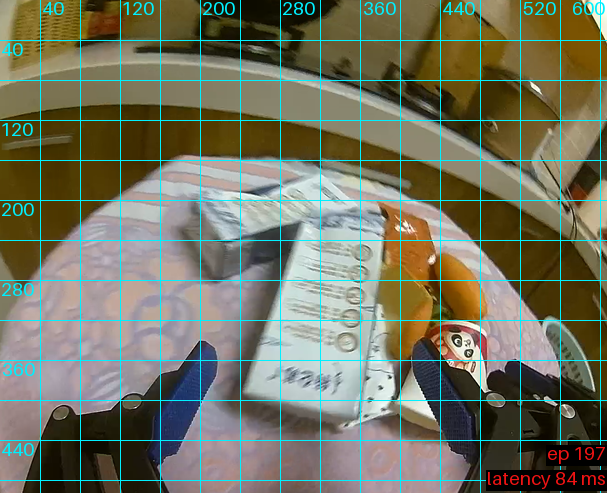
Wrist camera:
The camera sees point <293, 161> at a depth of 33.9 cm.
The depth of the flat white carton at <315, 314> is 14.4 cm.
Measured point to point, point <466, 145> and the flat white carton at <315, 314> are 38.7 cm apart.
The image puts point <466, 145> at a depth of 36.7 cm.
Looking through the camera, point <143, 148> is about 29.3 cm away.
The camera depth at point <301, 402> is 11.0 cm.
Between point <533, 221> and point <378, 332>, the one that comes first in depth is point <378, 332>.
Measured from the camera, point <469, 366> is 15.2 cm away.
